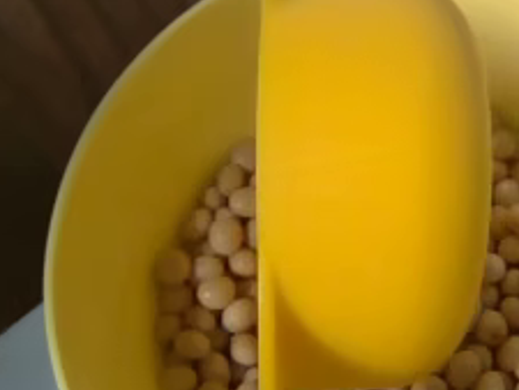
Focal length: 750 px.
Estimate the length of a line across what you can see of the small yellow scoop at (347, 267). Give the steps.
Actual span: about 2.9 cm
Edges: (259, 267), (483, 267)
Span in the image = 483 - 259 = 224 px
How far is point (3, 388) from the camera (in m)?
0.18
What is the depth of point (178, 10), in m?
0.24
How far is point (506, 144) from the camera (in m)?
0.15
